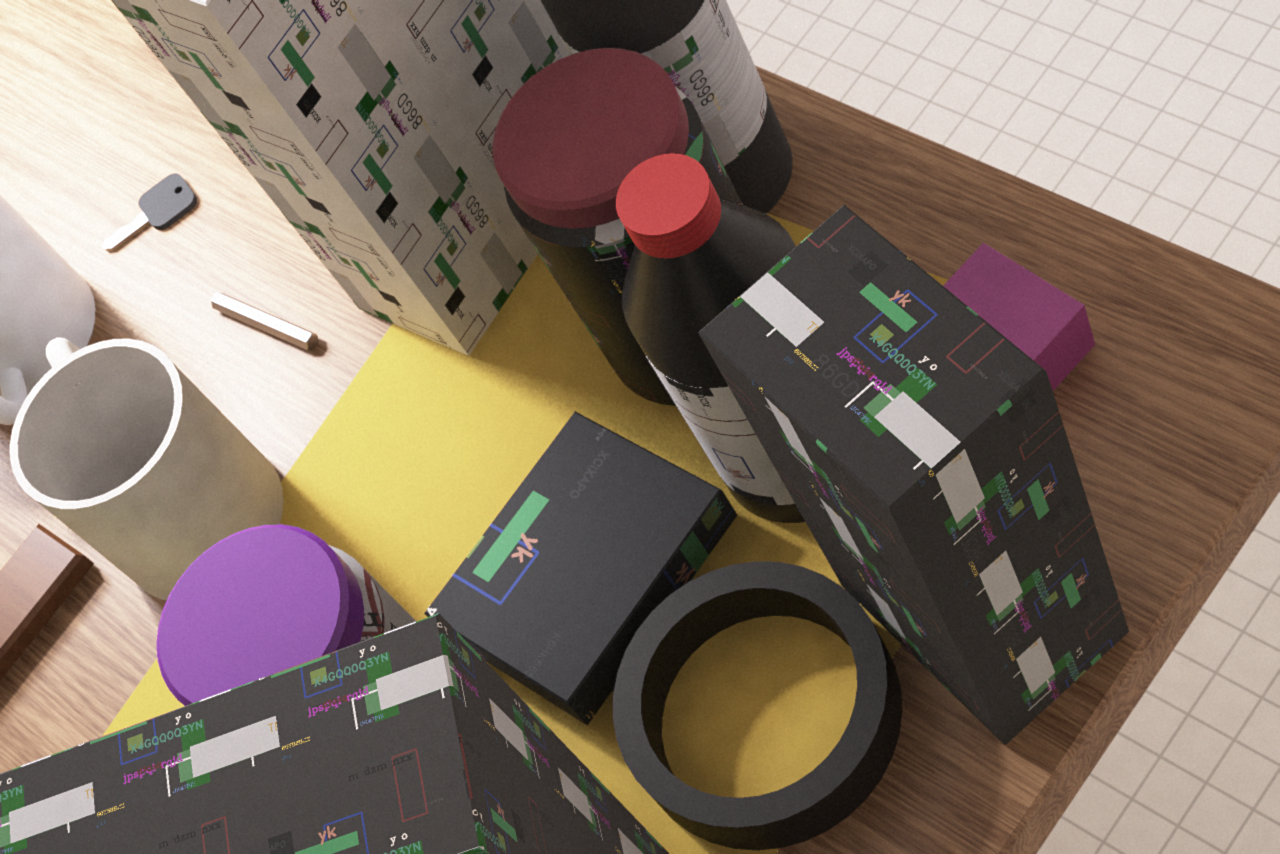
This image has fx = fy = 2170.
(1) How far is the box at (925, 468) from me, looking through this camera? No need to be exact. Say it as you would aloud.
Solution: Fifty-eight centimetres
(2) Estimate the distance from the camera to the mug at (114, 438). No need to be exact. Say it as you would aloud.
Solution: Eighty-six centimetres
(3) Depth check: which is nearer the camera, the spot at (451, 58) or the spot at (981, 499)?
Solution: The spot at (981, 499)
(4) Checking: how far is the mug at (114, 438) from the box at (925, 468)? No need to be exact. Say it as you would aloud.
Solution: Forty centimetres
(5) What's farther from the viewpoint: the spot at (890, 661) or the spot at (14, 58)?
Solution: The spot at (14, 58)
